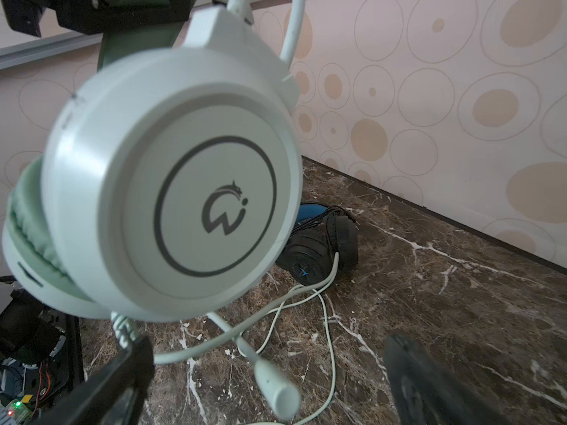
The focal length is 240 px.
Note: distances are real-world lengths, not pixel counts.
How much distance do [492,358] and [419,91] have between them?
1.416 ft

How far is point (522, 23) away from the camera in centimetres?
34.1

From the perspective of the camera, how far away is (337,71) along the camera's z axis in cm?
58.6

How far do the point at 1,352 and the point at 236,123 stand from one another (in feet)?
1.873

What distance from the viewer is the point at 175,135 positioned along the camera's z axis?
66mm

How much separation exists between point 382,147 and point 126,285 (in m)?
0.630

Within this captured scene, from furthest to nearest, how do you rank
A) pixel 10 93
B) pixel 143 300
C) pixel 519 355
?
1. pixel 10 93
2. pixel 519 355
3. pixel 143 300

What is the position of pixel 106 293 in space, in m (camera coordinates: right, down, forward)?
(-0.053, 0.023, 0.069)

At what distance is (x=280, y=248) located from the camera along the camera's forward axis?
114 millimetres

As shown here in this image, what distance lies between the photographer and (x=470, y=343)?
1.191 ft

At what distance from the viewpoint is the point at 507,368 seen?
337 millimetres

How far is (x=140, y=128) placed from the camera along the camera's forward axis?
5.8cm

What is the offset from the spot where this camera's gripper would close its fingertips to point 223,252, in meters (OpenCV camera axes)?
(-0.018, -0.035, -0.002)

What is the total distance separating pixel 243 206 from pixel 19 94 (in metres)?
0.723

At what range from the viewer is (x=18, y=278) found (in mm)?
105

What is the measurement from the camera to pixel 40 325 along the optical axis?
40.9cm

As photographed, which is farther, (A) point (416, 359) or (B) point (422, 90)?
(B) point (422, 90)

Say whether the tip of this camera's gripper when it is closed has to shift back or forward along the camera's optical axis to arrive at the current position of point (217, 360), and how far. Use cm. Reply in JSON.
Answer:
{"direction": "forward", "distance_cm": 29.7}

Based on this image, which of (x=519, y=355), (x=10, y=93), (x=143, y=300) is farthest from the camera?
(x=10, y=93)

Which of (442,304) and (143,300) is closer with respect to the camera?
(143,300)

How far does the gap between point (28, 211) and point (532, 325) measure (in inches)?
22.27

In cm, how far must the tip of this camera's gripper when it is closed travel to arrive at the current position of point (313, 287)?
34.0

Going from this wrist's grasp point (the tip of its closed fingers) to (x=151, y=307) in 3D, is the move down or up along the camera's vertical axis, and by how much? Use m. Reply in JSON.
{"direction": "up", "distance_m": 0.020}

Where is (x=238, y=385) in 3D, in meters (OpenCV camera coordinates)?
(-0.070, 0.247, 0.363)

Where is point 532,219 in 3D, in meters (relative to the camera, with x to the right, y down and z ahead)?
(0.439, 0.010, 0.447)

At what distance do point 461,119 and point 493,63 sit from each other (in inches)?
3.47

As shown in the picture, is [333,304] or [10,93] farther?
[10,93]
